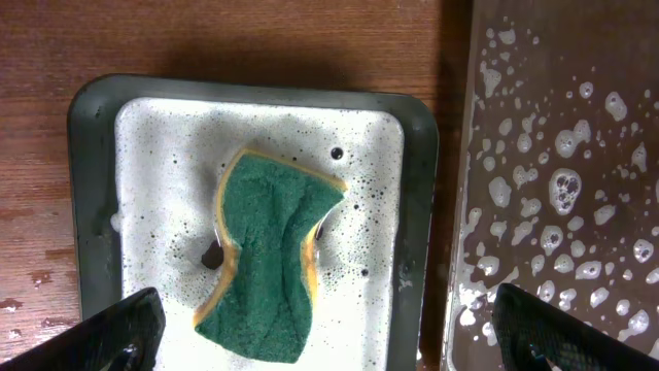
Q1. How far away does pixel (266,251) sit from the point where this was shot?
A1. approximately 7.2 in

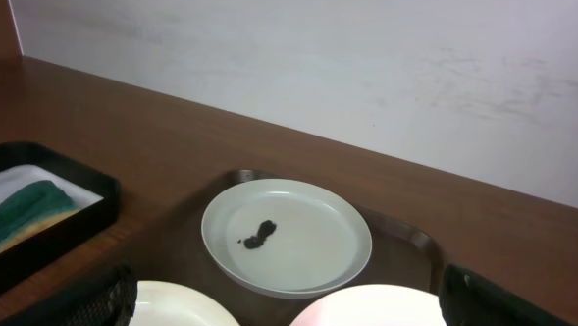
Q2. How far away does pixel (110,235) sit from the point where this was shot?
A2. approximately 13.3 in

